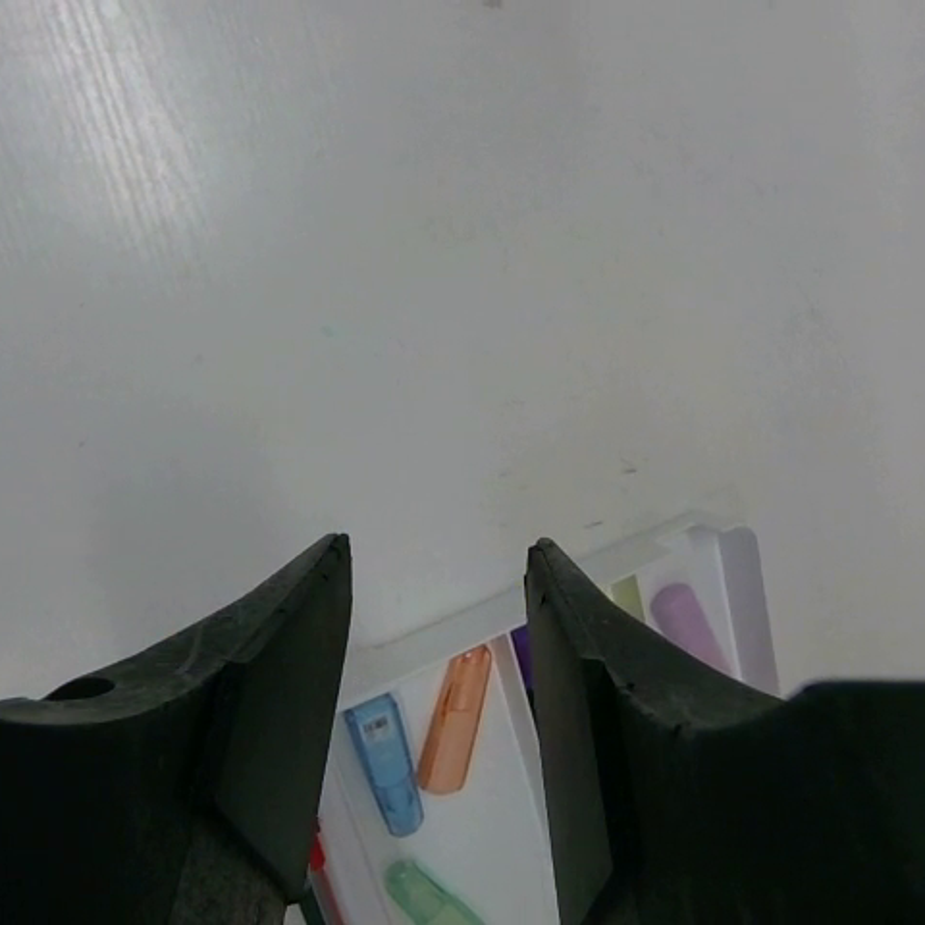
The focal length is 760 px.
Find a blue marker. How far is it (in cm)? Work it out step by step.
Position in the image: (374, 723)
Endpoints: (366, 773), (412, 760)
Size in pixels = √((412 - 366)² + (773 - 760)²) = 48 px
Real size ≈ 2.5 cm
Depth = focal length × real size / size in pixels = 760 × 2.5 / 48 = 39.6 cm
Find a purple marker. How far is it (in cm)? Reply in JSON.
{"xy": [677, 615], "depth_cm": 46.3}
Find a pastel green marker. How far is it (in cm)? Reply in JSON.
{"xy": [421, 897], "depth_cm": 41.2}
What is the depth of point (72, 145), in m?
0.309
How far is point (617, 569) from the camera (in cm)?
40.8
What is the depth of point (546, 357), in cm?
40.5
